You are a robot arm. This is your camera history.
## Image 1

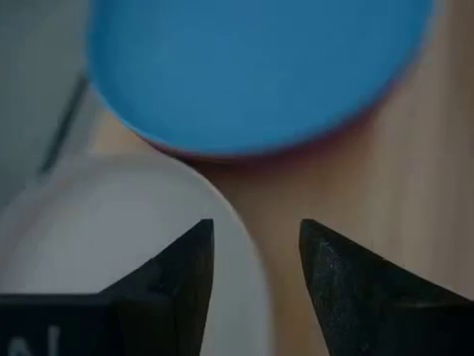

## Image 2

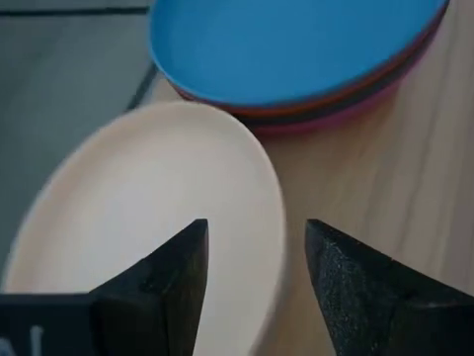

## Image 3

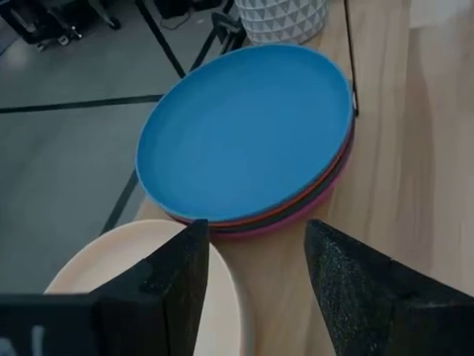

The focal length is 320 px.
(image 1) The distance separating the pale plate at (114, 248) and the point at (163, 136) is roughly 0.073 metres.
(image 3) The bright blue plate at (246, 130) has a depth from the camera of 0.305 metres.
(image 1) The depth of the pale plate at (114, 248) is 0.183 metres.
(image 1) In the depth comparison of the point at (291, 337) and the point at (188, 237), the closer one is the point at (188, 237).
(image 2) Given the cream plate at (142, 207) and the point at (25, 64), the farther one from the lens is the point at (25, 64).
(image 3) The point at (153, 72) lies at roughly 2.323 metres from the camera.
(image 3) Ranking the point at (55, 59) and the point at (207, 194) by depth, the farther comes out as the point at (55, 59).
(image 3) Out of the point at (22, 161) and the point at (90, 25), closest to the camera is the point at (22, 161).
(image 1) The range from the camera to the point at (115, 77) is 0.183 metres.
